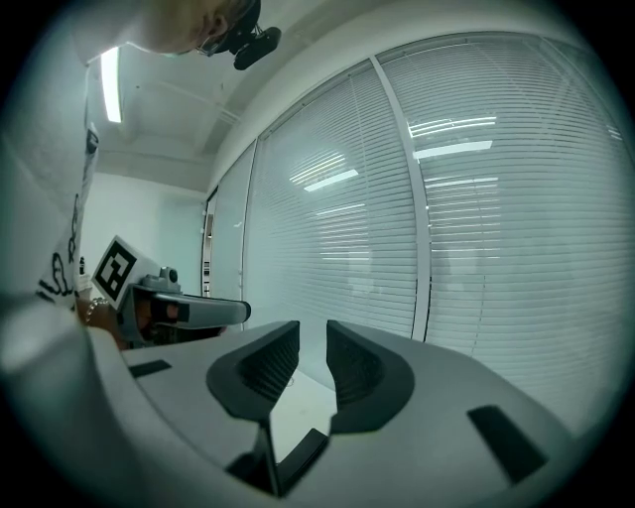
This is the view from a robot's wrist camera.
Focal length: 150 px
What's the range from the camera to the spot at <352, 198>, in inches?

21.7

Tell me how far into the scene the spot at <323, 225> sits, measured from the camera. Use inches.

24.7

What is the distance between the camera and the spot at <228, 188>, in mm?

1546

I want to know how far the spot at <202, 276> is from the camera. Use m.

2.192

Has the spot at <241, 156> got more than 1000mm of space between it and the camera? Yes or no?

yes

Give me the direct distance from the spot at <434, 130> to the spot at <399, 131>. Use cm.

12.7

